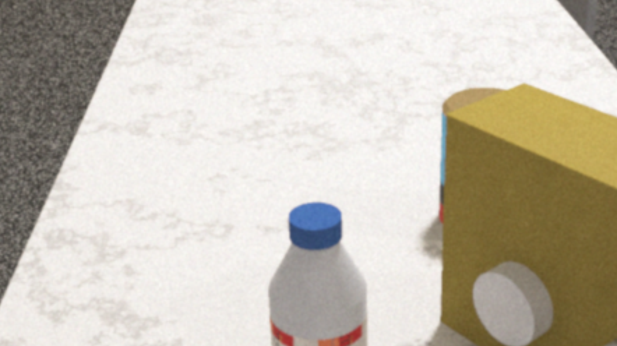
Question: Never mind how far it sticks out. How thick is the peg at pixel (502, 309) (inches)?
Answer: 2.0in

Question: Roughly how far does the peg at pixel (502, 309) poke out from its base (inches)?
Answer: 0.7in

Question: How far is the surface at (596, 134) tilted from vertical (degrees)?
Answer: 90 degrees

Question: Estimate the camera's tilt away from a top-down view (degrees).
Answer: 61 degrees

